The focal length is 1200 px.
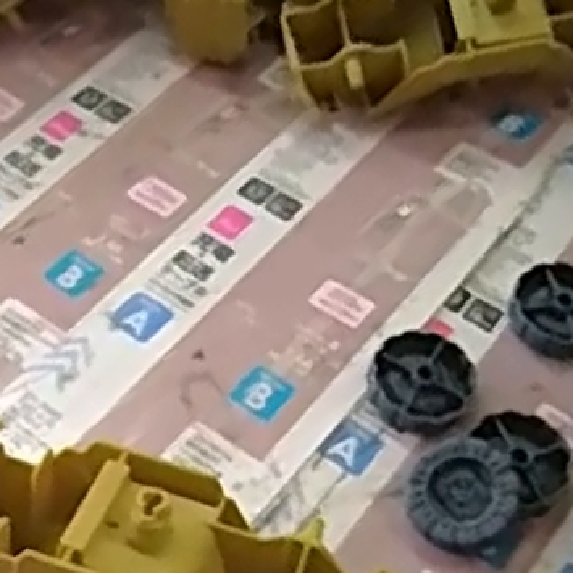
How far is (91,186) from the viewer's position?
52.3 cm

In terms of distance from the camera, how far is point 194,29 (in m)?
0.56

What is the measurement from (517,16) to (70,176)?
0.655 ft

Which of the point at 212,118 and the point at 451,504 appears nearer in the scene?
the point at 451,504

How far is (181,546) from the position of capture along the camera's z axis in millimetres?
363

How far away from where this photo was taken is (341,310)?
0.49 meters

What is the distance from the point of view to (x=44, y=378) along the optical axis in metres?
0.45

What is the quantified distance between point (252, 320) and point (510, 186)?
0.14m

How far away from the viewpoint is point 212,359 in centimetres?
46.6

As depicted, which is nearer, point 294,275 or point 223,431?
point 223,431

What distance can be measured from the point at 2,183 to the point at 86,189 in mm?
37

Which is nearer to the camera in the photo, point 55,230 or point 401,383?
point 401,383

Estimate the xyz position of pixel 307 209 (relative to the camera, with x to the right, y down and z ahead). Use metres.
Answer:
(0.008, -0.033, 0.524)

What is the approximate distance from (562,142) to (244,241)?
0.15 m

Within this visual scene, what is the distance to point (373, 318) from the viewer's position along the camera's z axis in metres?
0.49

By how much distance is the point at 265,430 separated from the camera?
17.71 inches

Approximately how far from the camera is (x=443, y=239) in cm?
51.5

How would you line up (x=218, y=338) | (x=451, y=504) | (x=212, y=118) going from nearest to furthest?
(x=451, y=504), (x=218, y=338), (x=212, y=118)

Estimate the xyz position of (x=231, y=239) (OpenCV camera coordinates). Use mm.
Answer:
(-23, -19, 509)

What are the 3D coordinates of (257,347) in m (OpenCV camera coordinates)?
(-0.011, 0.024, 0.471)

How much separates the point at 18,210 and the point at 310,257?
0.13 metres

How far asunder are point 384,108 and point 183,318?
5.64 inches

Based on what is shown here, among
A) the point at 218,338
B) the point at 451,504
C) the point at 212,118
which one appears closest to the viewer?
the point at 451,504
